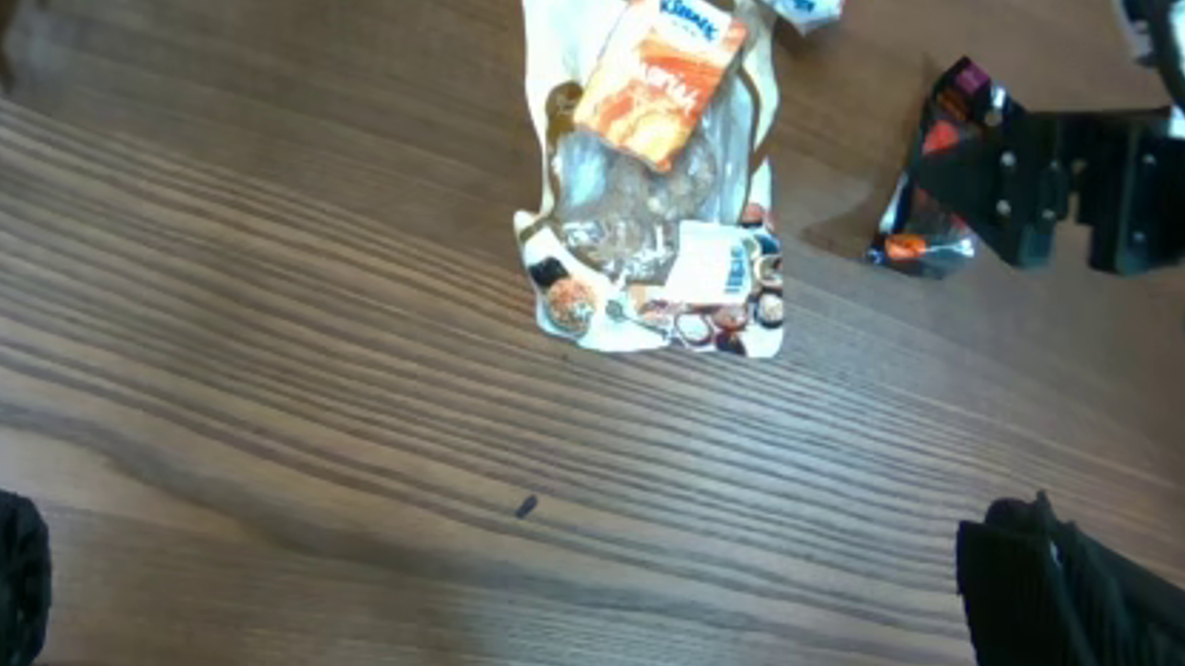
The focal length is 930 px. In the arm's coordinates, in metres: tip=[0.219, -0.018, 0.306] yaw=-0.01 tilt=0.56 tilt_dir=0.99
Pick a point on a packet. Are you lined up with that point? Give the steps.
Packet: at (652, 250)
Going straight down, the gripper lands at: (267, 304)
Offset right in the image: about 0.172 m
Offset up in the image: about 0.025 m
Image right, in the arm's axes = (cos(yaw), sin(yaw)) = (cos(-0.01), sin(-0.01)) = (1.000, -0.010)
Image up, in the arm's axes = (-sin(yaw), cos(yaw)) = (0.010, 1.000)
Move = offset right * image right + offset up * image up = 0.172 * (1.000, -0.010) + 0.025 * (0.010, 1.000) = (0.172, 0.023) m
Target = tip + move = (0.219, -0.018) + (0.172, 0.023) = (0.391, 0.005) m
Length of the move = sqrt(0.172^2 + 0.023^2) = 0.174 m
Lined up (within 0.02 m)? 0.174 >= 0.02, so no
